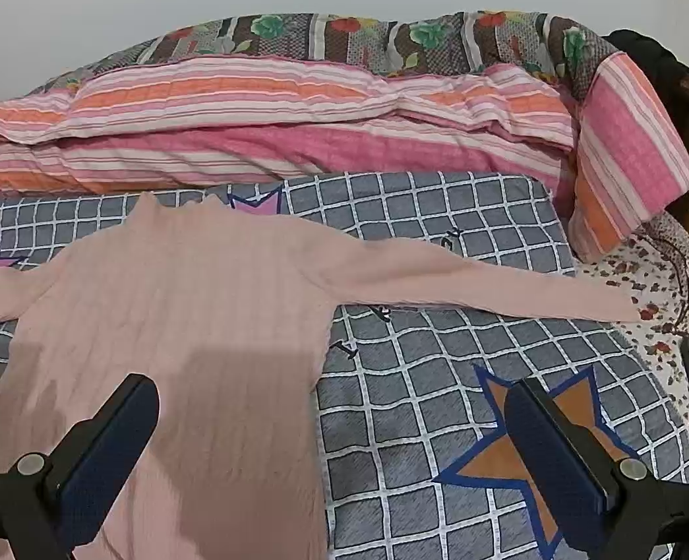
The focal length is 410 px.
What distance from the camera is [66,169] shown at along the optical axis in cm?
52.5

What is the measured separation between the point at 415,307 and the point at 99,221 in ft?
1.513

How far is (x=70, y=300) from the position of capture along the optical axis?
403 mm

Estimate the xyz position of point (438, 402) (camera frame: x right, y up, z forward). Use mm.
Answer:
(77, -100, 318)

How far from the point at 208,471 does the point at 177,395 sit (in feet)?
0.257

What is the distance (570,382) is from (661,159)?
0.339 metres

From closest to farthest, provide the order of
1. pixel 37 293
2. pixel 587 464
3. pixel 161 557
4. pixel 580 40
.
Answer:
pixel 587 464 → pixel 161 557 → pixel 37 293 → pixel 580 40

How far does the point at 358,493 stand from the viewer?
26.1 cm

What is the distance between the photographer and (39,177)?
526 mm

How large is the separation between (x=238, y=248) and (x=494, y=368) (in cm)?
32.6

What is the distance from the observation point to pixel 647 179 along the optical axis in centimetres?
41.2

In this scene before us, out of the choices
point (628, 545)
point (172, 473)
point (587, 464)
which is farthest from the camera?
point (172, 473)

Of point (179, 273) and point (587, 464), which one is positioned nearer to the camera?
point (587, 464)

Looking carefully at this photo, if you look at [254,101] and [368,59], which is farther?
[368,59]

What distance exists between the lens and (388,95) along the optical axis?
545 millimetres

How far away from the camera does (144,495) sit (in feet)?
0.801

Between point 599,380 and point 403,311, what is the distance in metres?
0.216

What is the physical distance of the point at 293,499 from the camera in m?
0.253

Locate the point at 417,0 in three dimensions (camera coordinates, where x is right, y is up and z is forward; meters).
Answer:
(0.138, 0.511, 0.613)

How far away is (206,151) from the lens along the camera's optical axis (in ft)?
1.762

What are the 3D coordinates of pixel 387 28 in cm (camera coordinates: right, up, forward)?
(7.9, 44.5, 62.1)

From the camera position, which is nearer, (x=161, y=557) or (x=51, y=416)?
(x=161, y=557)

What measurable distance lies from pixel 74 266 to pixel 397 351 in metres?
0.417
